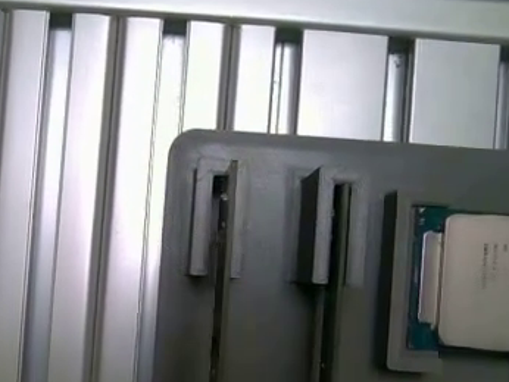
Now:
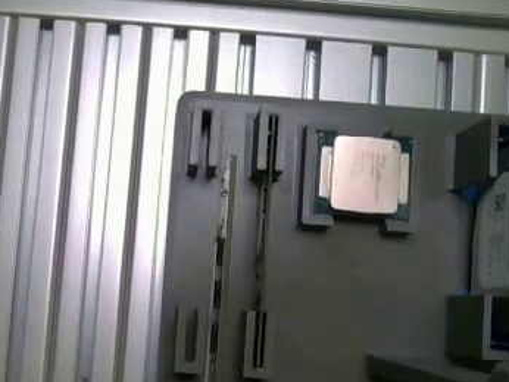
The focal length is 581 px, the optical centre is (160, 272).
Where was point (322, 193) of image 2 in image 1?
[424, 314]
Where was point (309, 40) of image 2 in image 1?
[394, 37]
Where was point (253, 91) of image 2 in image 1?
[299, 126]
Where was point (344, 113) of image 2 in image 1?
[459, 168]
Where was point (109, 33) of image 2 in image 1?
[54, 25]
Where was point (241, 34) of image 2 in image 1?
[279, 27]
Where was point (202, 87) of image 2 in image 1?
[212, 117]
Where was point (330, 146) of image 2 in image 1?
[437, 232]
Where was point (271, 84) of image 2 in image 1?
[329, 113]
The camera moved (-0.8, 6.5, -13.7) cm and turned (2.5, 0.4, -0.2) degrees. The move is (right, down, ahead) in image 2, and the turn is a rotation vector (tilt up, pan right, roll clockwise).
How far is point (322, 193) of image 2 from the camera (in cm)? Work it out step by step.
Match in image 1: (424, 314)
Lens distortion: small
Corrected for the turn = (424, 314) rotated by (-2.5, -0.4, 0.2) degrees = (420, 340)
Parallax in y = 340 - 193 = 147 px
Pixels from centre = 340 - 272 = 68 px
Depth = (focal length * move down - pixels from centre * move ahead) / parallax = (581 * 6.5 - 68 * (-13.7)) / 147 = (3776.5 - (-931.6)) / 147 = 4708.1 / 147 = 32.0 cm
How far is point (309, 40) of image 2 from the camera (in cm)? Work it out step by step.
Match in image 1: (394, 37)
Lens distortion: small
Corrected for the turn = (394, 37) rotated by (-2.5, -0.4, 0.2) degrees = (386, 67)
Parallax in x = 386 - 309 = 77 px
Pixels from centre = 386 - 160 = 226 px
Depth = (focal length * move right - pixels from centre * move ahead) / parallax = (581 * (-0.8) - 226 * (-13.7)) / 77 = (-464.8 - (-3096.2)) / 77 = 2631.4 / 77 = 34.2 cm
